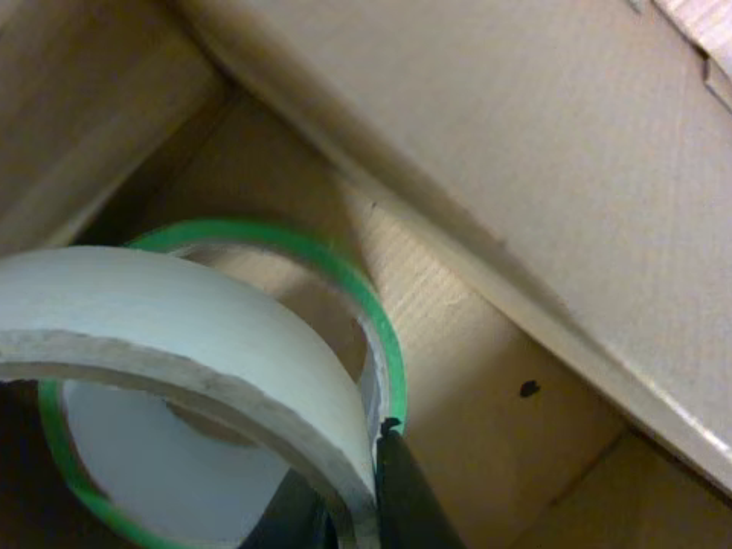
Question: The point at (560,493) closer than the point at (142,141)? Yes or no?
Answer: No

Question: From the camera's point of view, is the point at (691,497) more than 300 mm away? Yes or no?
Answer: No

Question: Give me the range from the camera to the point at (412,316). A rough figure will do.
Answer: It's roughly 172 mm from the lens.

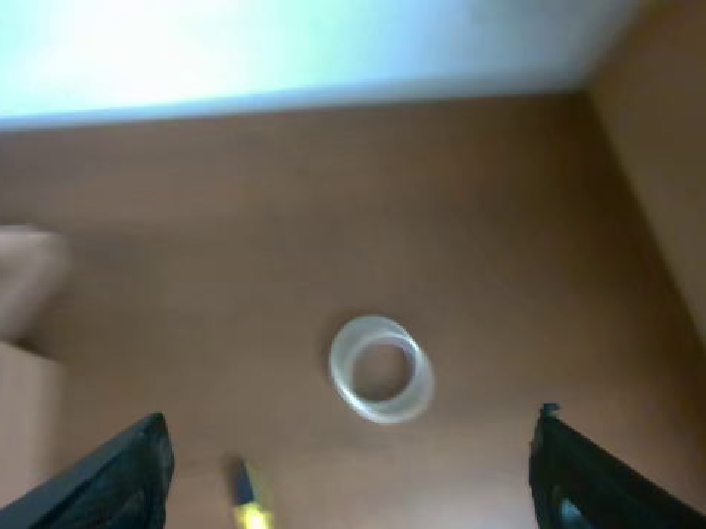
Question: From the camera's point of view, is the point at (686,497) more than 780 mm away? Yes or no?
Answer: No

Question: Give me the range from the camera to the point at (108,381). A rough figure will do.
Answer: It's roughly 446 mm from the lens.

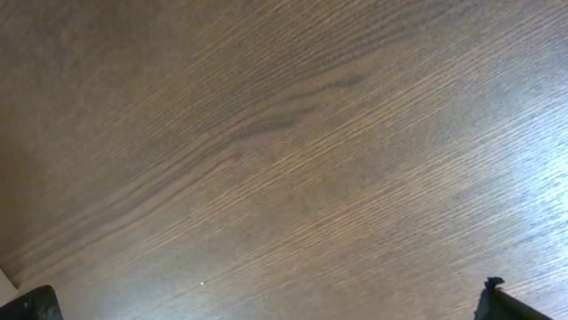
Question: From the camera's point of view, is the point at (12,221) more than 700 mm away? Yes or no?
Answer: No

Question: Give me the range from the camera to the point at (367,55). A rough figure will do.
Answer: It's roughly 263 mm from the lens.

